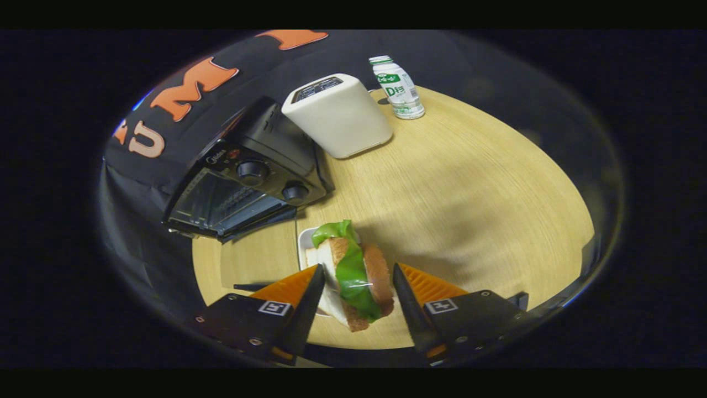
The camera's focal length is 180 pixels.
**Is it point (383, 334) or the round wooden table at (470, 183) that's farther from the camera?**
The round wooden table at (470, 183), it's more distant.

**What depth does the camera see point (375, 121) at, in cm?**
25.3 centimeters or so.

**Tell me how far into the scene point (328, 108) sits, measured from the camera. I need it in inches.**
Roughly 8.3 inches.

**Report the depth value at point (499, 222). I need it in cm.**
Its depth is about 18.5 centimeters.

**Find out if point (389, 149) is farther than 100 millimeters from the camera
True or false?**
True.

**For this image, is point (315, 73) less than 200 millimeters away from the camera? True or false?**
False.

